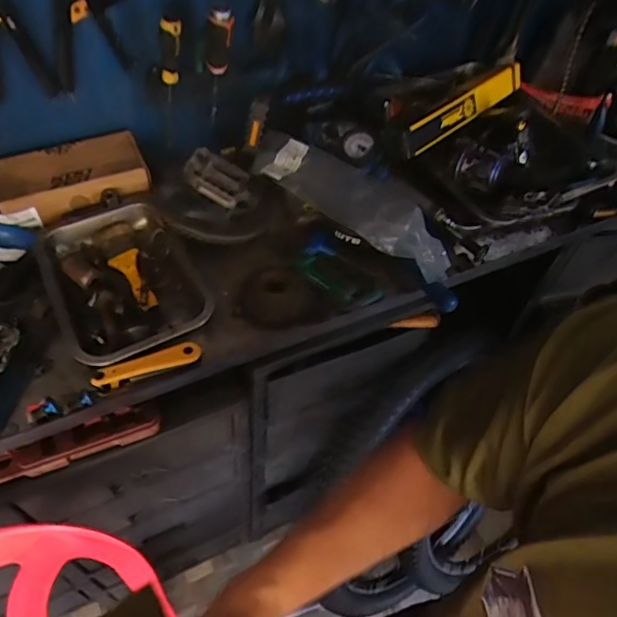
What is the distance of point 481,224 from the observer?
81.5 centimetres

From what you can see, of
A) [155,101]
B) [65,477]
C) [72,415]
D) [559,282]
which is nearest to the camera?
[72,415]

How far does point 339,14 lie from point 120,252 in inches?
18.35

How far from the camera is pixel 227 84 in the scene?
31.97 inches

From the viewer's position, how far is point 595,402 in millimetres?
245

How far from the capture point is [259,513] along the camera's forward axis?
117.3 centimetres

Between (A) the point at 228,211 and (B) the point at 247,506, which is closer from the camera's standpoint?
(A) the point at 228,211

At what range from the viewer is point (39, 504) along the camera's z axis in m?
0.74

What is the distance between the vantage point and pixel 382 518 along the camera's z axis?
43.3 cm

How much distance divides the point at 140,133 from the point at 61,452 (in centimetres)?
49.3

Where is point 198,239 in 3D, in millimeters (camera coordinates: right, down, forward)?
(-160, -101, 772)

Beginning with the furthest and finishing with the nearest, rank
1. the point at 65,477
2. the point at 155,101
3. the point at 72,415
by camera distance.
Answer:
1. the point at 155,101
2. the point at 65,477
3. the point at 72,415

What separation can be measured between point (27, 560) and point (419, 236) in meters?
0.65

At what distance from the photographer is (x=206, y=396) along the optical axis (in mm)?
760

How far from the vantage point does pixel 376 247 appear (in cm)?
75.3

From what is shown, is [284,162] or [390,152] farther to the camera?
[284,162]

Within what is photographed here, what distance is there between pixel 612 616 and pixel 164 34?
2.446 feet

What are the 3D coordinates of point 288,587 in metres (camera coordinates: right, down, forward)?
(-0.014, 0.200, 0.380)

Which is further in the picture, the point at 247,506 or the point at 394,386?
the point at 247,506

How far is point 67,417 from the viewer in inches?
24.63

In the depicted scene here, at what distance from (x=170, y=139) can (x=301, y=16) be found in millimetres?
282

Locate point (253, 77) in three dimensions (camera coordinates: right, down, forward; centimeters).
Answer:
(-8.4, -35.4, 81.2)

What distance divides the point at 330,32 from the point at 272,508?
3.101 feet
